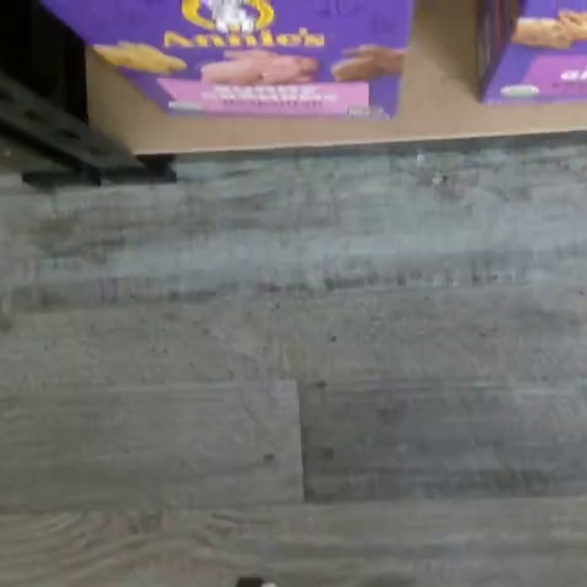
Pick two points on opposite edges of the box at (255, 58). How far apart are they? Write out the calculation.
Real size ~ 13.3 cm
Edge pixels: (107, 58), (404, 58)
Apparent size = 404 - 107 = 297 px
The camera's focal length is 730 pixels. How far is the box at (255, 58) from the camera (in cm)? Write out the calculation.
Depth = focal length * real size / apparent size = 730 * 13.3 / 297 = 32.7 cm
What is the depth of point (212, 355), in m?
0.518
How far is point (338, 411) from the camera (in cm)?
50.8
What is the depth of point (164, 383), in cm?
52.0
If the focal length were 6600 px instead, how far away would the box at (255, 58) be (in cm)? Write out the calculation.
Depth = focal length * real size / apparent size = 6600 * 13.3 / 297 = 295.6 cm
